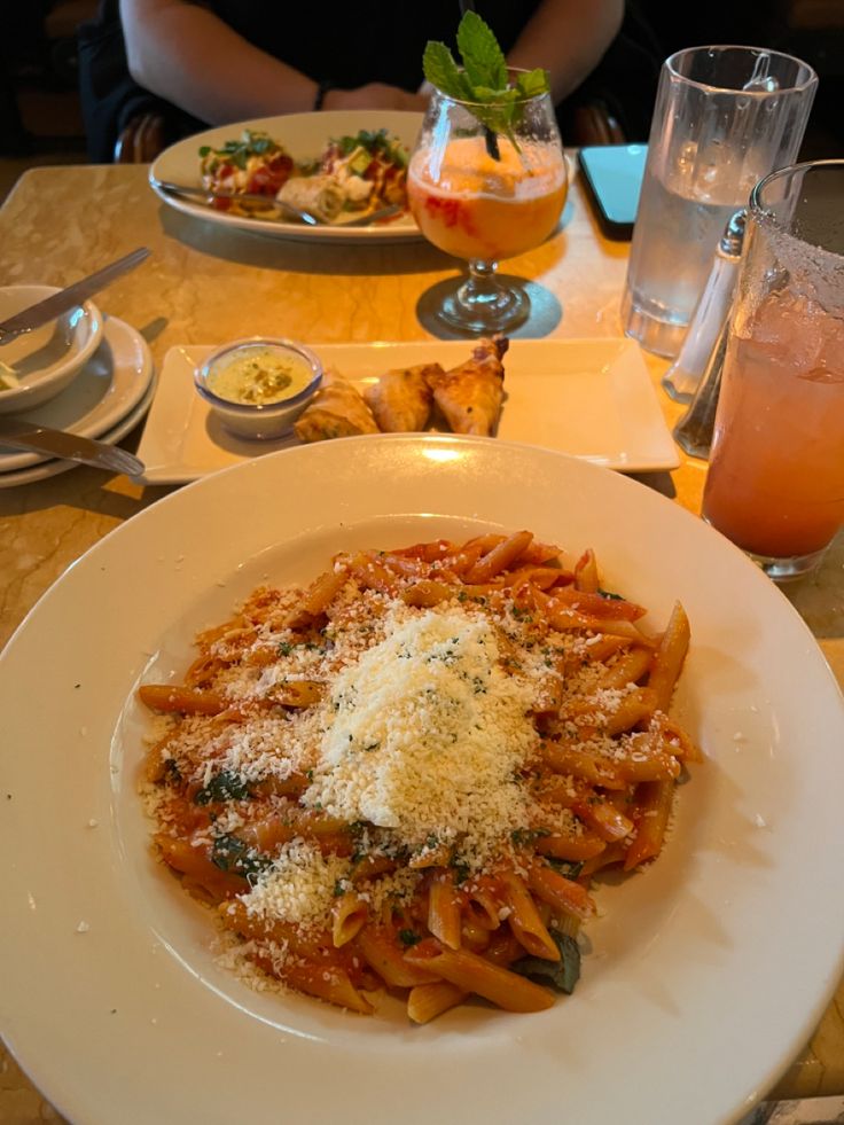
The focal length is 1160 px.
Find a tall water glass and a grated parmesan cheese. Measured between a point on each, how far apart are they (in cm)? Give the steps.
Tall water glass: at (706, 174), depth ≈ 61.8 cm
Grated parmesan cheese: at (429, 735), depth ≈ 43.2 cm
Difference in the image plane ≈ 31.1 cm
Depth difference = 61.8 - 43.2 = 18.6 cm
Straight-line distance = √(difference in the image plane² + depth difference²) = √(31.1² + 18.6²) = 36.2 cm
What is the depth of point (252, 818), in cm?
44.2
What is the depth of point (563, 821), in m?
0.438
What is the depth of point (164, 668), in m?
0.484
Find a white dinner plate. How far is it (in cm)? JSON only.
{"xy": [532, 412], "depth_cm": 61.1}
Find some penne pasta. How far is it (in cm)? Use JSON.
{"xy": [417, 771], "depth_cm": 42.5}
